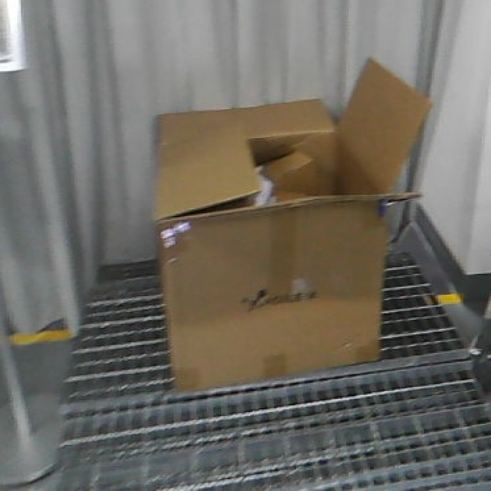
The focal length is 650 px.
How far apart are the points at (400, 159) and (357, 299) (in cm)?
34.3
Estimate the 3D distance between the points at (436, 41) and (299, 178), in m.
0.596
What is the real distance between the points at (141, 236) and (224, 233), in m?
0.876
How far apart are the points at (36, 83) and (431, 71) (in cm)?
110.9
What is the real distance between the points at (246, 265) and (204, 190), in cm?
19.0
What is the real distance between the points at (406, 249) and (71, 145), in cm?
107.9
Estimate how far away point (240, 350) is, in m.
1.515
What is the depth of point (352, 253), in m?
1.467
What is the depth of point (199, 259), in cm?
140.0
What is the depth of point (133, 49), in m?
1.822
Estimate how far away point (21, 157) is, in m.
1.857
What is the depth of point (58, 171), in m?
1.833
